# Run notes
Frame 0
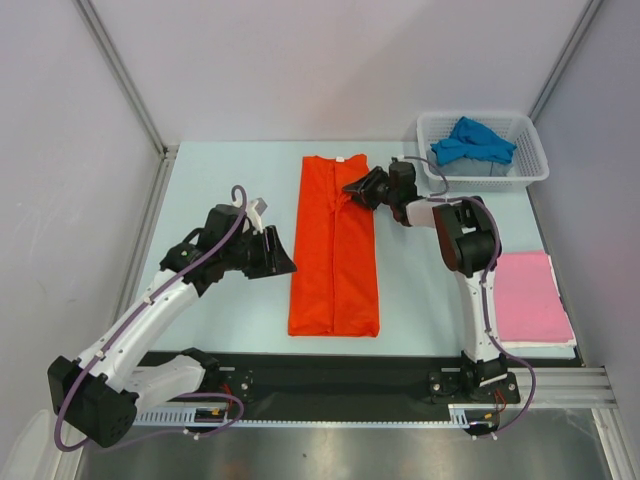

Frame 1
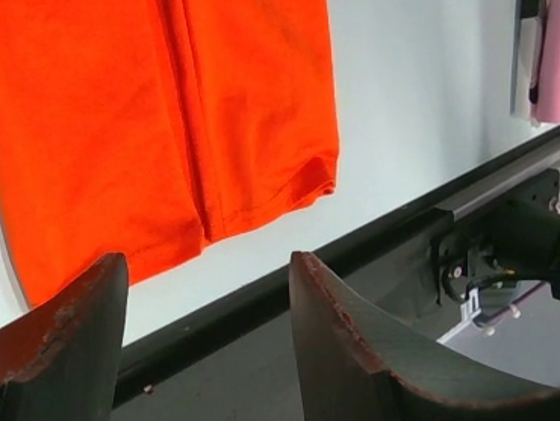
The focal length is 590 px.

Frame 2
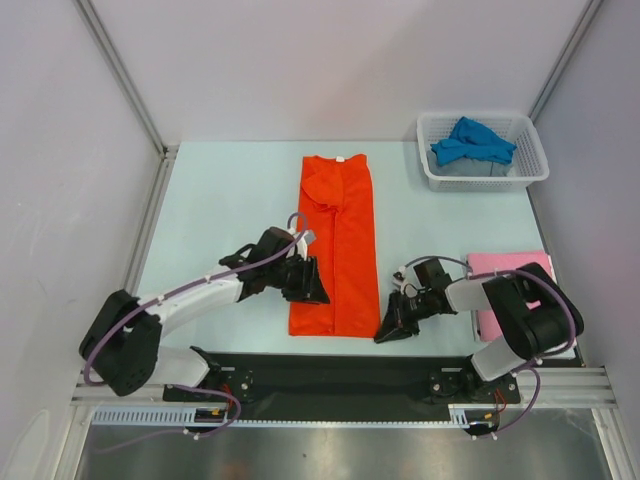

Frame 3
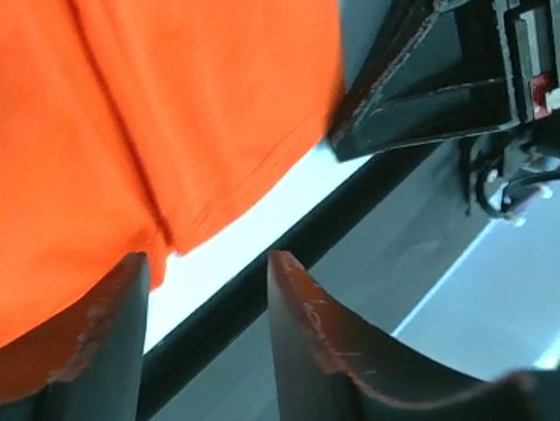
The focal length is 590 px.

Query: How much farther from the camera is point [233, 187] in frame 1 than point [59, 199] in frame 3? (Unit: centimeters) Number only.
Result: 16.8
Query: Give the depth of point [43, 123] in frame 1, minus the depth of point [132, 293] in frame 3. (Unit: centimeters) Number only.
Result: 15.8
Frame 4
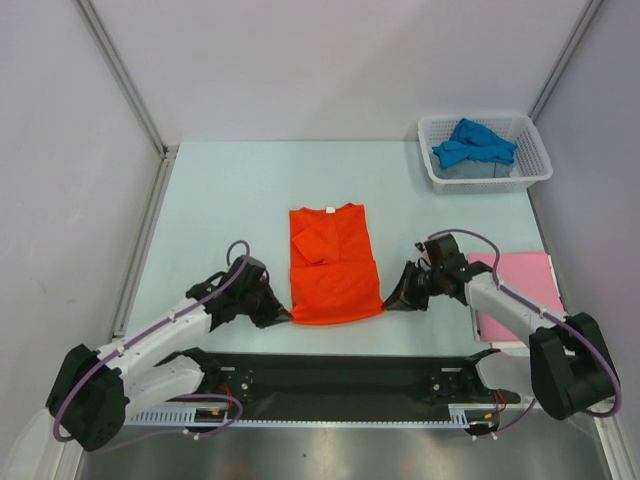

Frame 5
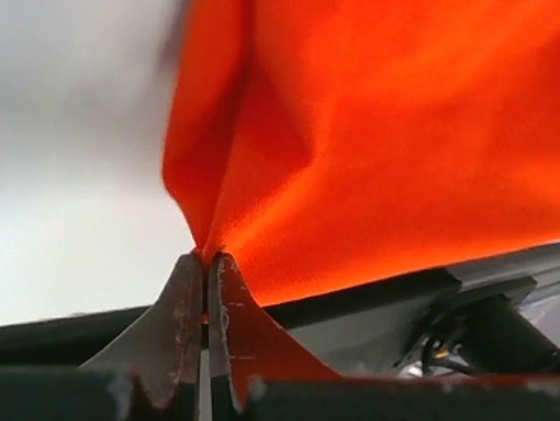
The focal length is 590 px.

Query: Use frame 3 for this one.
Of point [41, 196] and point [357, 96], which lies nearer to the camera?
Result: point [41, 196]
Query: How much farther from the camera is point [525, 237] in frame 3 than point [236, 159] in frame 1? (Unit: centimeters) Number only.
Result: 21.7
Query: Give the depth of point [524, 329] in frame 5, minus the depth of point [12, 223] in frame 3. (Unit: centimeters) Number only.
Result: 32.8
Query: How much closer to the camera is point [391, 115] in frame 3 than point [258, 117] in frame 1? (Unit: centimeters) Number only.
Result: 7.8
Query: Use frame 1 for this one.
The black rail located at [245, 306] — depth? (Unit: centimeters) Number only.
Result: 40.9
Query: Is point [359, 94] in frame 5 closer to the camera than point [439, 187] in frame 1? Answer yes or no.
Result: yes
